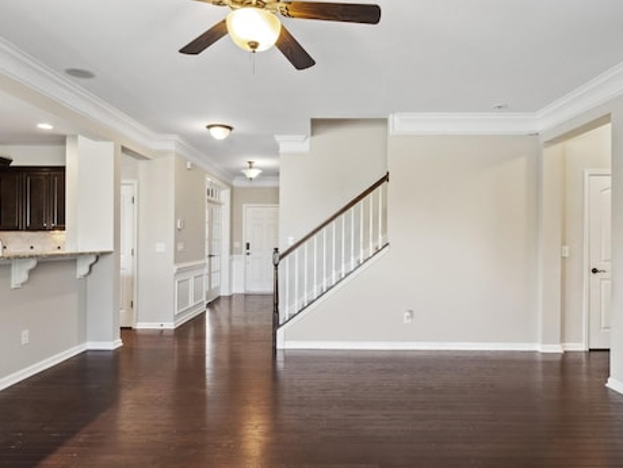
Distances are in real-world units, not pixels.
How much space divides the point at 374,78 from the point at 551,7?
149 cm

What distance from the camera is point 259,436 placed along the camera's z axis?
8.85 ft

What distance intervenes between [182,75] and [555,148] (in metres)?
4.07

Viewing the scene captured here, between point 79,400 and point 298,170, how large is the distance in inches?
142

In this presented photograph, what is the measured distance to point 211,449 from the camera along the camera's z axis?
8.34ft

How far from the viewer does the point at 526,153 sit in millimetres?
4733

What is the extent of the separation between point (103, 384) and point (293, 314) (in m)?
2.17

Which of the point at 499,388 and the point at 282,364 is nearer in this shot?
the point at 499,388

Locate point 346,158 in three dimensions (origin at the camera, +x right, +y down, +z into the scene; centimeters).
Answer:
(48, -104, 562)

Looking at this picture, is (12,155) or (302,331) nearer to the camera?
(302,331)

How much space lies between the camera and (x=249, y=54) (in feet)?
10.5

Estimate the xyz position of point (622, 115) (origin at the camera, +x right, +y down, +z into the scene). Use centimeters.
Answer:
(267, -101, 342)

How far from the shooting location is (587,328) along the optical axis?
470 cm

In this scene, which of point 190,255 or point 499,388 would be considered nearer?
point 499,388

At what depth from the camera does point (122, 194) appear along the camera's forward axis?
5.96 meters

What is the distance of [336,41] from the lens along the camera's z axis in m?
2.96

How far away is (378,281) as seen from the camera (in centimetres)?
481

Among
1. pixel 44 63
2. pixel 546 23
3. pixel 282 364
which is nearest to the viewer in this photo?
pixel 546 23

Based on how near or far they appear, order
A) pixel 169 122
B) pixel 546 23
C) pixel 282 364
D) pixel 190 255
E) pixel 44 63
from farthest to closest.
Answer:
pixel 190 255 → pixel 169 122 → pixel 282 364 → pixel 44 63 → pixel 546 23

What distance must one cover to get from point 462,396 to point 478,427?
0.57 m

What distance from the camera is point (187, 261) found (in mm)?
6444

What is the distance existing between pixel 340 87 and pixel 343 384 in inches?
108

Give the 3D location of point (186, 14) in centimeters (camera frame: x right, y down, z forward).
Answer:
(-79, -139, 264)
